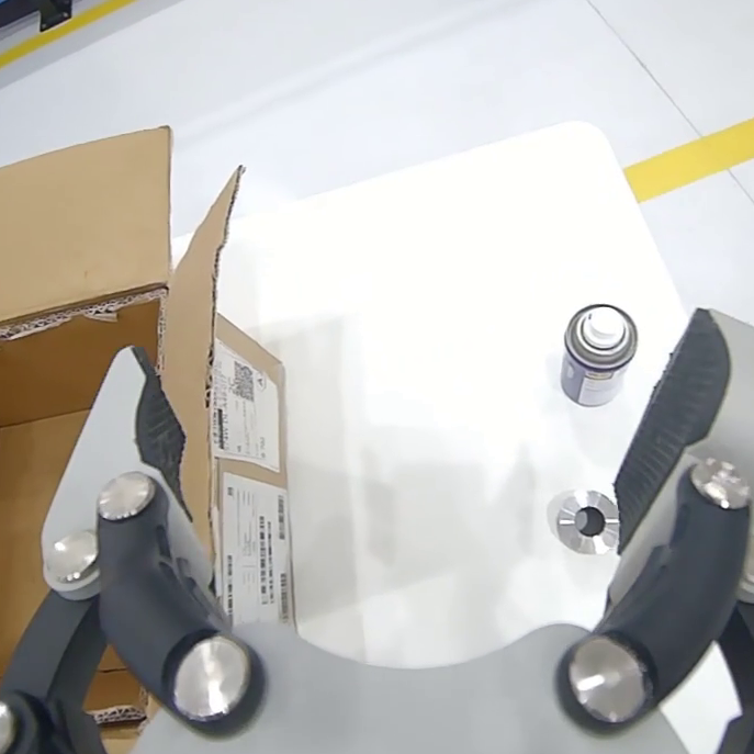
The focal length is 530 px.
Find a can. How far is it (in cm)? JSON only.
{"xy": [597, 357], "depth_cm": 32.4}
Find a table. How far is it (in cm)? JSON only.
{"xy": [452, 231], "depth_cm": 48.5}
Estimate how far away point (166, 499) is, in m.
0.083
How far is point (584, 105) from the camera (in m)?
1.273
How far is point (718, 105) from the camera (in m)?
1.199
